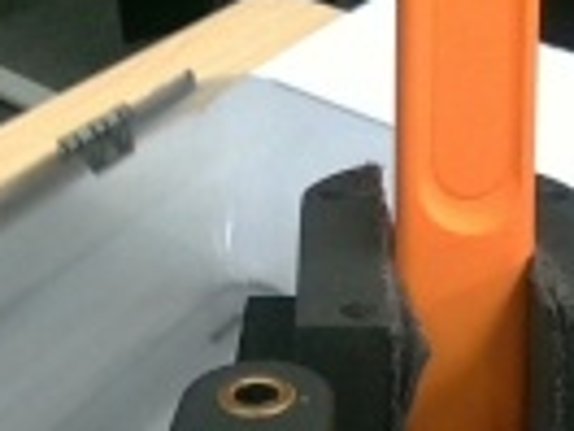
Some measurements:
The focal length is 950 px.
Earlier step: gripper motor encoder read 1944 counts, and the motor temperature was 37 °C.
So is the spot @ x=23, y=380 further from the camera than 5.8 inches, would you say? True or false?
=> true
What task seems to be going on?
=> The gripper seems to be picking up or moving an object beside a plastic container, though the exact goal isn't clear.
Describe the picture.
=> Dark gripper jaws are around an orange object, with a translucent grey plastic container or cover behind them on a light wooden surface.
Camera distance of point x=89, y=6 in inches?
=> 82.8 inches
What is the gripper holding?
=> It is holding a smooth orange object with a rounded groove in it.
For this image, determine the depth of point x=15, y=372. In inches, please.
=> 14.0 inches
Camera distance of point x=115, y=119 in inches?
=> 12.9 inches
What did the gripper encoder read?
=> The gripper motor encoder read 1944 counts.
